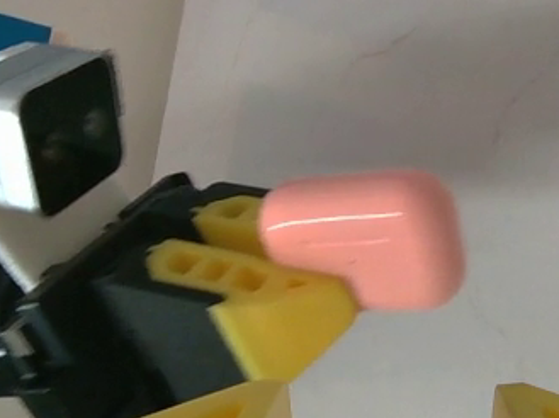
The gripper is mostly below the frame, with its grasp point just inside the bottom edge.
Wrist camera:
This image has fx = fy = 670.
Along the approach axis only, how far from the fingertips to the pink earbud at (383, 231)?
approximately 3.4 in

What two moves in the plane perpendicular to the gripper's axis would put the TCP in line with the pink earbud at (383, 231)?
0.1 in to the left and 0.9 in down

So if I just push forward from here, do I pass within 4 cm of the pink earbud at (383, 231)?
yes

